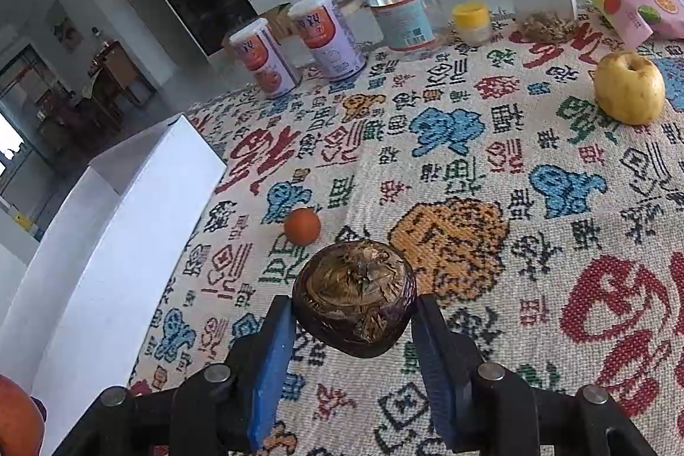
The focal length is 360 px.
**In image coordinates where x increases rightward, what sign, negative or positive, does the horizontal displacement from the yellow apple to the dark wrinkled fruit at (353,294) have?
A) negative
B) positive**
A

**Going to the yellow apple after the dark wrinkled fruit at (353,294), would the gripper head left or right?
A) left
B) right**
B

